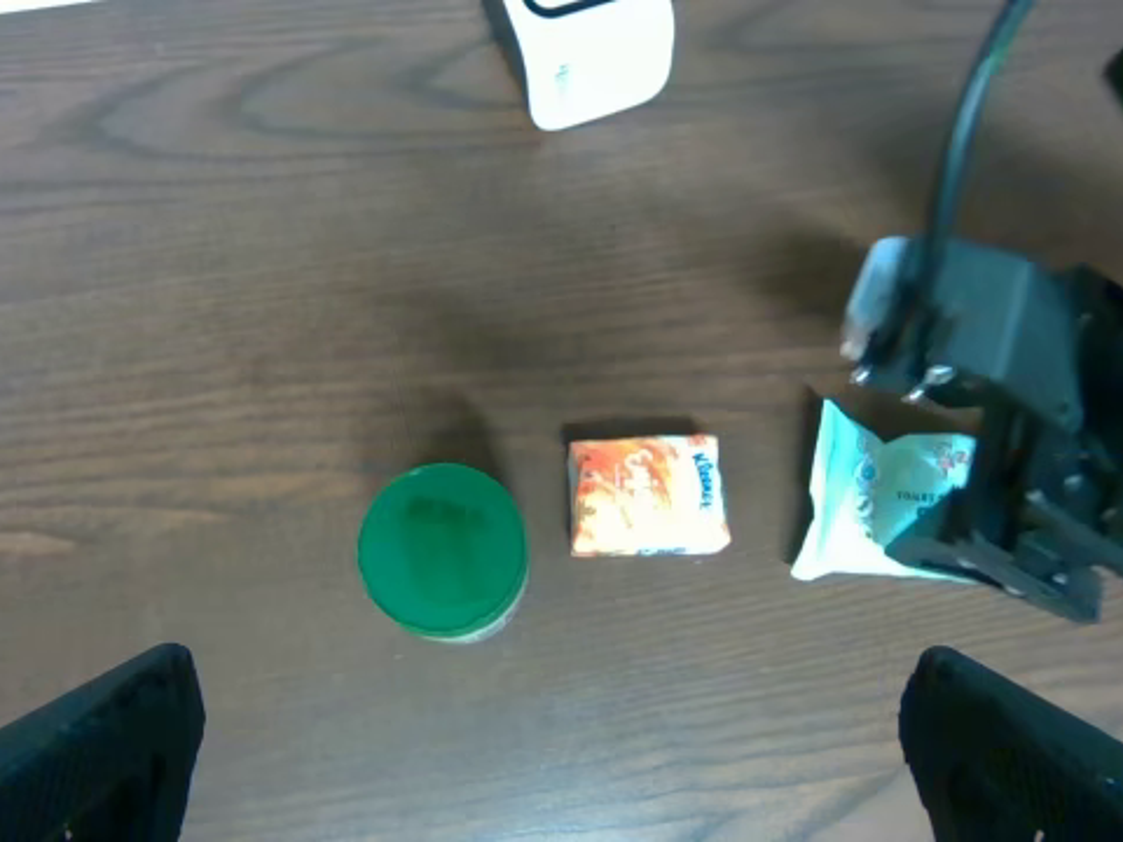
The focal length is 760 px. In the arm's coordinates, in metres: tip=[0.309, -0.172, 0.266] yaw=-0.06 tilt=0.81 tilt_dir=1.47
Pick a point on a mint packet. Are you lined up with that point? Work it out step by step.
Mint packet: at (880, 480)
Going straight down, the gripper lands at: (515, 696)
Error right in the image ≈ 0.173 m
Error up in the image ≈ 0.100 m
Image right, in the arm's axes = (cos(yaw), sin(yaw)) = (cos(-0.06), sin(-0.06)) = (0.998, -0.060)
Image up, in the arm's axes = (-sin(yaw), cos(yaw)) = (0.060, 0.998)
Move = error right * image right + error up * image up = 0.173 * (0.998, -0.060) + 0.100 * (0.060, 0.998) = (0.179, 0.089) m
Target = tip + move = (0.309, -0.172) + (0.179, 0.089) = (0.488, -0.083) m
Length of the move = sqrt(0.179^2 + 0.089^2) = 0.200 m
Lined up (within 0.02 m)? 0.200 >= 0.02, so no
